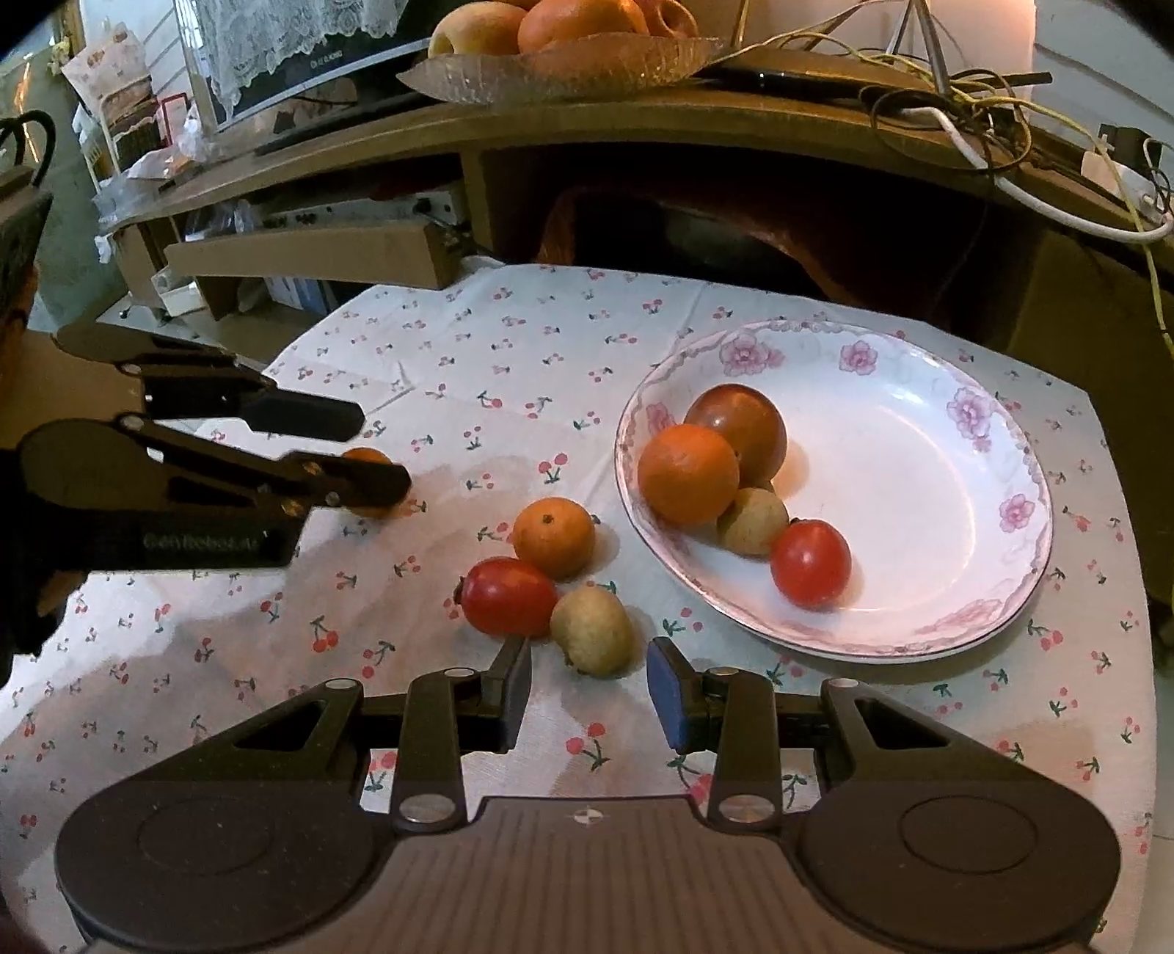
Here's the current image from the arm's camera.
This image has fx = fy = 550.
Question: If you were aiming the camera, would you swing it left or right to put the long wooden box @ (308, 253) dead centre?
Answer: left

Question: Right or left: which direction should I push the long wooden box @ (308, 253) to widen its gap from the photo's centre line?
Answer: left

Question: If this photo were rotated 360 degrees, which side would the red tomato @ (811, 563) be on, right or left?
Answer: right

